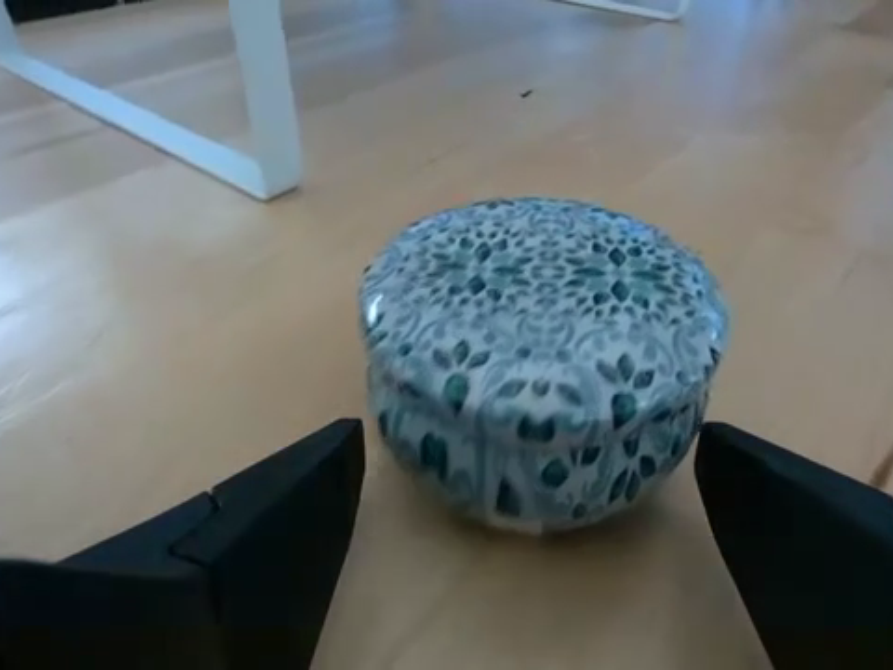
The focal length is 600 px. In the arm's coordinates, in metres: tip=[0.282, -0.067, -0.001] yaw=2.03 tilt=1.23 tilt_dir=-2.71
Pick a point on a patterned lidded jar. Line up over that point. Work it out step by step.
Patterned lidded jar: at (544, 358)
Spot straight below the gripper: (528, 446)
Error right in the picture: about -0.002 m
Error up in the picture: about -0.008 m, after correcting for the viewing angle (in raw pixels, the point is above the landing spot)
Picture right, in the arm's axes = (cos(yaw), sin(yaw)) = (cos(2.03), sin(2.03)) = (-0.443, 0.896)
Picture up, in the arm's axes = (-sin(yaw), cos(yaw)) = (-0.896, -0.443)
Move = error right * picture right + error up * picture up = -0.002 * (-0.443, 0.896) + (-0.008) * (-0.896, -0.443) = (0.008, 0.002) m
Goal = tip + move = (0.282, -0.067) + (0.008, 0.002) = (0.290, -0.065) m
Distance to move = sqrt(0.008^2 + 0.002^2) = 0.008 m
Already lined up (within 0.02 m)? 0.008 < 0.02, so yes
